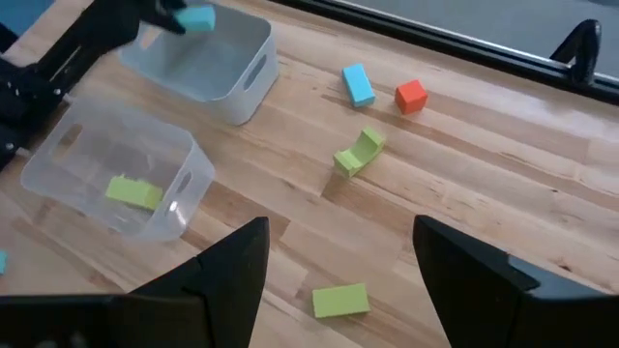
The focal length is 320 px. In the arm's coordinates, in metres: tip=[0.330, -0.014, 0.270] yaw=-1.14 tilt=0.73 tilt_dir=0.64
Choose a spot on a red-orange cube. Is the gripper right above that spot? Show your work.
Red-orange cube: pixel (411, 96)
Where the gripper would land: (367, 272)
Gap right in the image ≈ 0.068 m
Gap up in the image ≈ 0.221 m
Image right, in the arm's axes = (cos(yaw), sin(yaw)) = (cos(-1.14), sin(-1.14)) = (0.418, -0.909)
Image up, in the arm's axes = (-sin(yaw), cos(yaw)) = (0.909, 0.418)
Move = gap right × image right + gap up × image up = 0.068 × (0.418, -0.909) + 0.221 × (0.909, 0.418) = (0.229, 0.031) m
Goal = tip + move = (0.330, -0.014) + (0.229, 0.031) = (0.559, 0.017) m
Length of the move = √(0.229² + 0.031²) = 0.231 m
Lined up (within 0.02 m)? 0.231 ≥ 0.02, so no
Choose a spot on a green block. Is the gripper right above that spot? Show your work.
Green block: pixel (342, 300)
Where the gripper would land: (367, 272)
Gap right in the image ≈ -0.028 m
Gap up in the image ≈ -0.030 m
Image right, in the arm's axes = (cos(yaw), sin(yaw)) = (cos(-1.14), sin(-1.14)) = (0.418, -0.909)
Image up, in the arm's axes = (-sin(yaw), cos(yaw)) = (0.909, 0.418)
Move = gap right × image right + gap up × image up = -0.028 × (0.418, -0.909) + (-0.030) × (0.909, 0.418) = (-0.039, 0.013) m
Goal = tip + move = (0.330, -0.014) + (-0.039, 0.013) = (0.291, -0.001) m
Length of the move = √((-0.039)² + 0.013²) = 0.041 m
Lined up (within 0.02 m)? 0.041 ≥ 0.02, so no
